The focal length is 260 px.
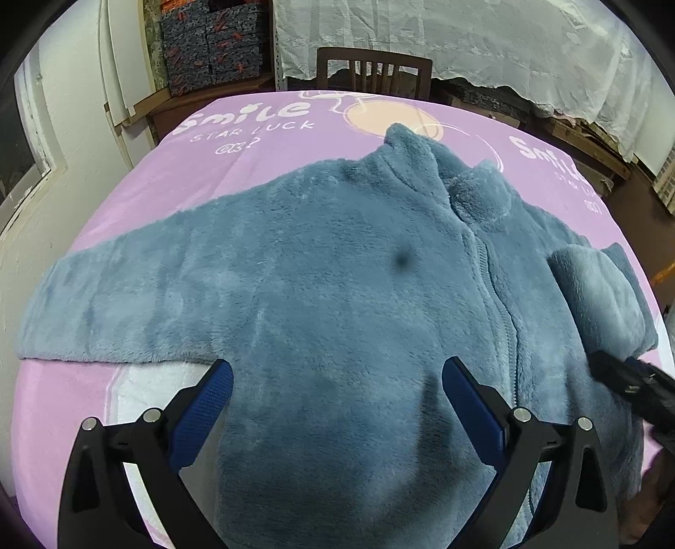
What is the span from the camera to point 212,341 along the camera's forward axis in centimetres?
12.6

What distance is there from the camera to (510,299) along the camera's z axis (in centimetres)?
14.6

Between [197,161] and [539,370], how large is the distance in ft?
1.262

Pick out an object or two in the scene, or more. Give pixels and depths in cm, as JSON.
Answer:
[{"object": "zipper", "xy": [502, 313], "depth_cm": 14.0}]

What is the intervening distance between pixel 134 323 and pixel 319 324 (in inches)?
4.70

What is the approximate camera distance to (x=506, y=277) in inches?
6.15

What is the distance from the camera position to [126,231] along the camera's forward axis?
0.608 feet

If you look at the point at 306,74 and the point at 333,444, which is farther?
the point at 306,74

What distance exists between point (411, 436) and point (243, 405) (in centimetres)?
8.1

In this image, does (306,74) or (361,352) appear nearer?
(361,352)

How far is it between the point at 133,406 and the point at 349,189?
8.38 inches

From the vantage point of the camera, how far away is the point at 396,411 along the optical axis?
0.110 metres

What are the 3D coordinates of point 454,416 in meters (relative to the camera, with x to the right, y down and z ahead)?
(0.058, 0.064, 0.109)

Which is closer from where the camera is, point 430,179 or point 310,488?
point 310,488

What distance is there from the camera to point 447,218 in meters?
0.182

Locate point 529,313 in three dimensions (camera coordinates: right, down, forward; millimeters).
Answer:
(129, 18, 140)

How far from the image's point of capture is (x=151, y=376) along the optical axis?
0.382 feet

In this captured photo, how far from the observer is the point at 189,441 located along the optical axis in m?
0.064
